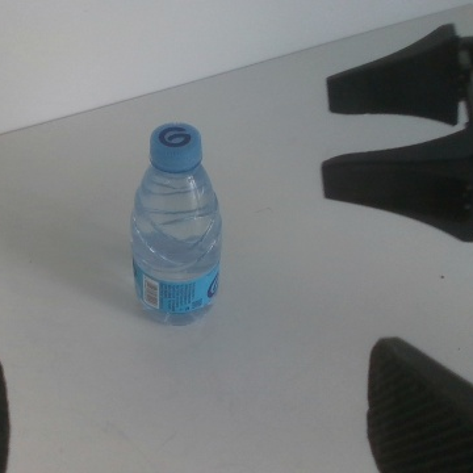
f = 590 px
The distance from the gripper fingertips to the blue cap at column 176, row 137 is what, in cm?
25.7 cm from the fingertips.
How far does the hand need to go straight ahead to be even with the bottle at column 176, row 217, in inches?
10.3 in from the fingertips.
